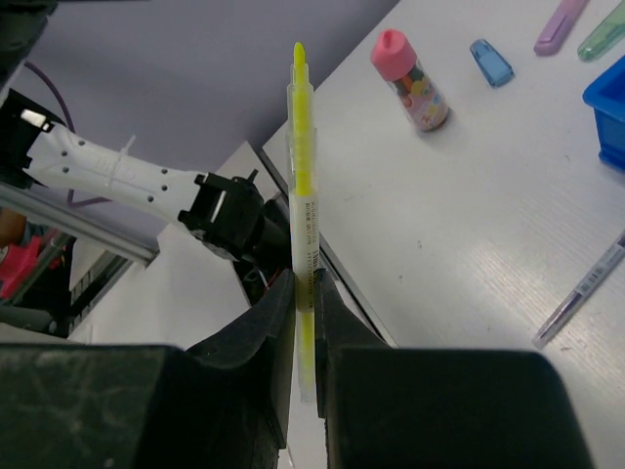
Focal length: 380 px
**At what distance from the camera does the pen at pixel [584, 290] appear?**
11.7 inches

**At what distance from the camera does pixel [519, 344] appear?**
12.2 inches

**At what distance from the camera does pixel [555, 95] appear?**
15.3 inches

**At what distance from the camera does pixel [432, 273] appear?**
15.2 inches

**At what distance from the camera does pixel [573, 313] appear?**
11.7 inches

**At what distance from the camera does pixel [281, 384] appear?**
3.0 inches

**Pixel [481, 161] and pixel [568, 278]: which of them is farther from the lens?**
pixel [481, 161]

